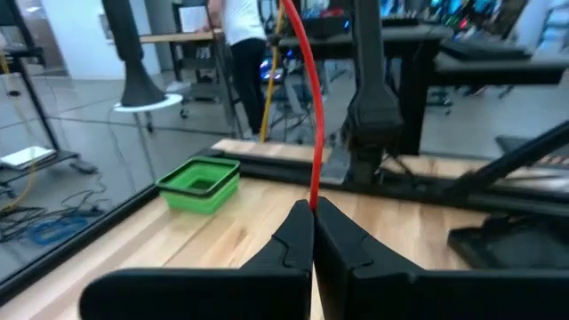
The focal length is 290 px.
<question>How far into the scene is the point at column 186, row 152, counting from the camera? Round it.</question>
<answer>101 in</answer>
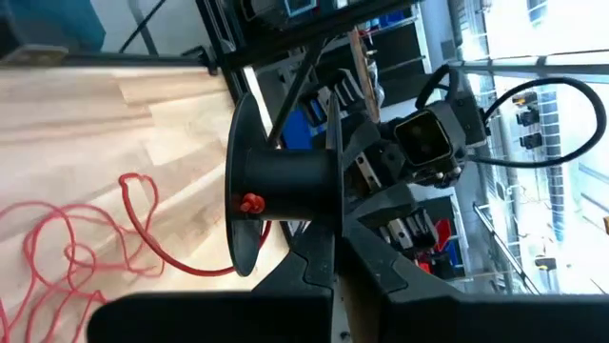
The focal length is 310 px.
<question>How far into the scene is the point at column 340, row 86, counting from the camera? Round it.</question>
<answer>11 in</answer>
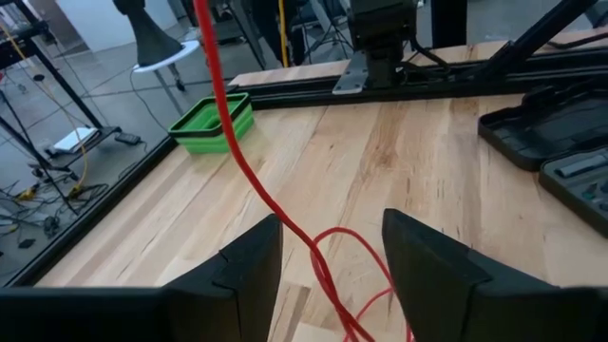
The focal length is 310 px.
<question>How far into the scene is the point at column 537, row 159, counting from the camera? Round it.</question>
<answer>12 in</answer>
